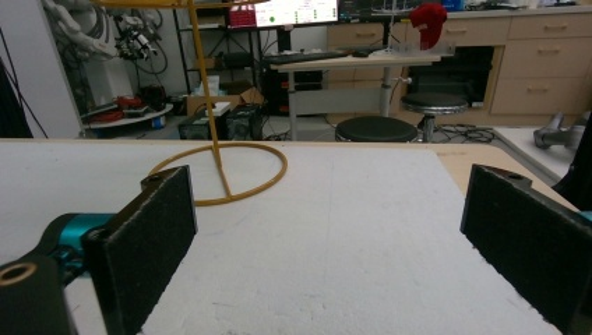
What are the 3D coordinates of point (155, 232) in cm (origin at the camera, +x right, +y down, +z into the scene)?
(-3.3, 1.5, 7.1)

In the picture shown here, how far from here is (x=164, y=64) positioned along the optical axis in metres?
3.113

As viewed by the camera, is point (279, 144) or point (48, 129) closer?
point (279, 144)

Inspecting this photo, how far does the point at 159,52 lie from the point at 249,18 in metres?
1.836

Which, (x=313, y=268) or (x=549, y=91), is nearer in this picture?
(x=313, y=268)

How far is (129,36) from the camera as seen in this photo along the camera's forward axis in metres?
2.586

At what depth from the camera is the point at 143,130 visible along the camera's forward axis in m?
2.732

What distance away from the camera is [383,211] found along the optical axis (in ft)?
0.865

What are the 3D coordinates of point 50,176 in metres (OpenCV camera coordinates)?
(-0.294, 0.012, 0.361)

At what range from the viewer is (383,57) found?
4.641ft

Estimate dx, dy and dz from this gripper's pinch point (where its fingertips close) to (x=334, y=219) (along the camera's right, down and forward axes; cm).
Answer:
(2.4, 3.8, 14.4)

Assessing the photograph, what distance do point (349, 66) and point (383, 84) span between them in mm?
551

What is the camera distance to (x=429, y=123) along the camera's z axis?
1488mm

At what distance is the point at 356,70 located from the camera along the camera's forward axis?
2.456 m

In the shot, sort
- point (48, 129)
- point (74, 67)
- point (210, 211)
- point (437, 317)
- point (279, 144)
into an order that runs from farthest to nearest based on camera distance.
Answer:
1. point (74, 67)
2. point (48, 129)
3. point (279, 144)
4. point (210, 211)
5. point (437, 317)

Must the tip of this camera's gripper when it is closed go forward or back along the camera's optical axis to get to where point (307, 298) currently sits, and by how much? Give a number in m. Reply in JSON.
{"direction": "forward", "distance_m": 0.071}

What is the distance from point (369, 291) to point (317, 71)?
258.1 centimetres

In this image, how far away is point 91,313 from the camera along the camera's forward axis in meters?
0.178

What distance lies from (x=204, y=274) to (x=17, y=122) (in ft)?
4.607

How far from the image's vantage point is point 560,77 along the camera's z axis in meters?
2.191

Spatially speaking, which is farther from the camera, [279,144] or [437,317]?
[279,144]

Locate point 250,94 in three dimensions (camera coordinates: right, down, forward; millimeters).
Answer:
(-397, -640, 2670)

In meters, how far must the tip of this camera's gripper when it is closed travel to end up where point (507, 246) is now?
0.059

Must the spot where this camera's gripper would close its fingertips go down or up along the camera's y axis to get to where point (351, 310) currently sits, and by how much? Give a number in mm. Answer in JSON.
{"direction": "down", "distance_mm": 76}

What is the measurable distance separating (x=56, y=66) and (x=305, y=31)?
1964mm

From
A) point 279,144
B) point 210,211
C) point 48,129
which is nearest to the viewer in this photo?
point 210,211

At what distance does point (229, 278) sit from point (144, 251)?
0.145 meters
